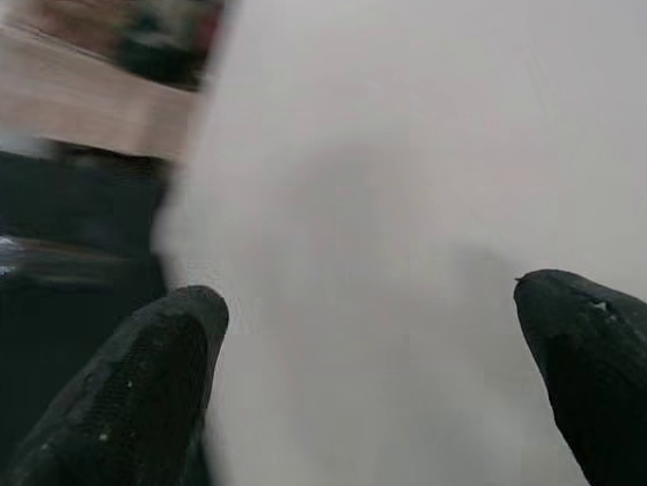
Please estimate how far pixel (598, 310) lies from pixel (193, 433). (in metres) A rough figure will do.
0.07 m
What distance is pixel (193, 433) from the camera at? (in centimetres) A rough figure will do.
9 cm
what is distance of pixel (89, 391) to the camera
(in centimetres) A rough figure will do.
6 cm
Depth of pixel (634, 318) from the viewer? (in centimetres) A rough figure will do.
7 cm
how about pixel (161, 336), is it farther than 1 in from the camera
Yes
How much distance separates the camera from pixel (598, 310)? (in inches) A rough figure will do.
3 in
